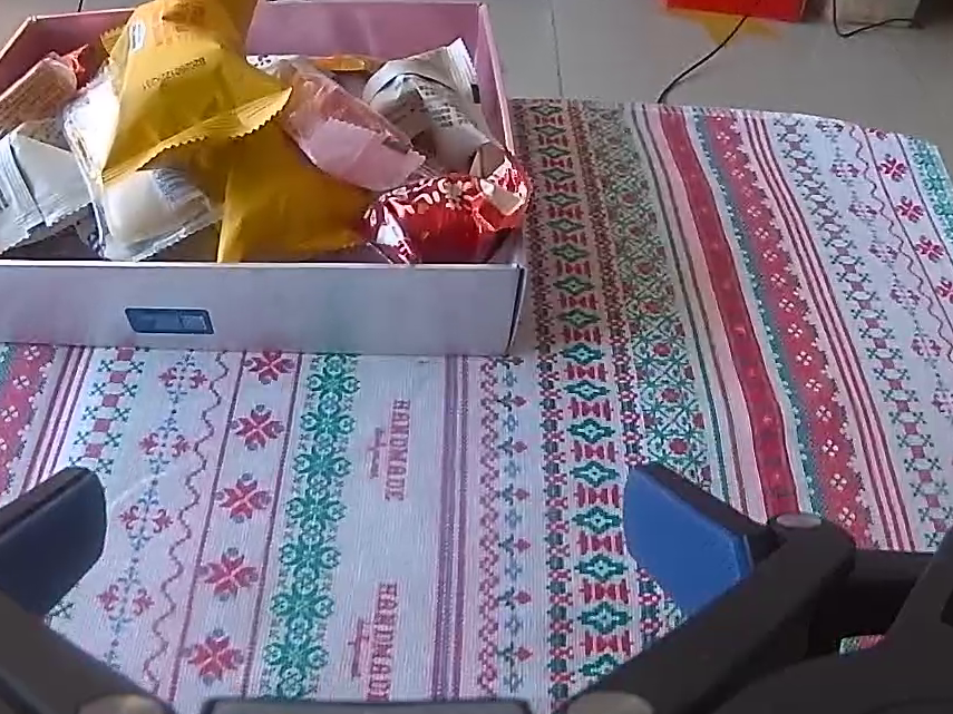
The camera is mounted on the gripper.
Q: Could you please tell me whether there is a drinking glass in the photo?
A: No, there is no drinking glass in the photo.
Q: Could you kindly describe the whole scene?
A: An open box with a pink interior holds a pile of yellow, red, pink and whitish wrapped packets. It sits on a white cloth with red, green and purple patterned stripes, and pale floor tiles and a dark cable are visible behind it. The dark fingers of a gripper, with blue on them, reach in from the bottom corners.
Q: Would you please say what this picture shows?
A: The picture shows an open box of wrapped packets on a patterned cloth, with dark gripper fingers in the foreground.
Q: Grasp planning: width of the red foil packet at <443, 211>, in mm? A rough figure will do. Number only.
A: 31
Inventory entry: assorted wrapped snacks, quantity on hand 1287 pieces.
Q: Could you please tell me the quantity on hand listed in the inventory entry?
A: 1287 pieces
